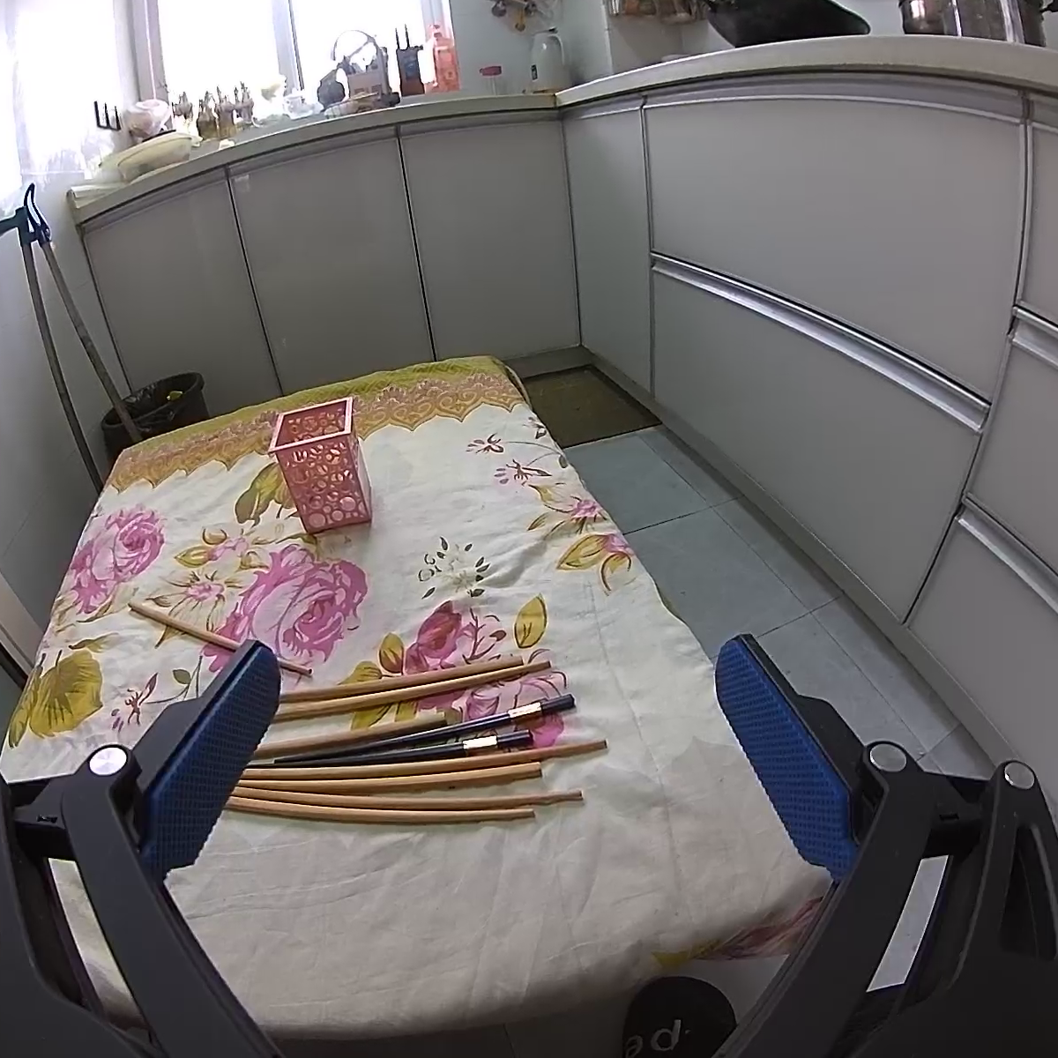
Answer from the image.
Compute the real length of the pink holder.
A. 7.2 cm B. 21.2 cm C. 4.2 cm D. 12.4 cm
D
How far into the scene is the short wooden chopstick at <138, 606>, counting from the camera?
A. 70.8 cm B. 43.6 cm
B
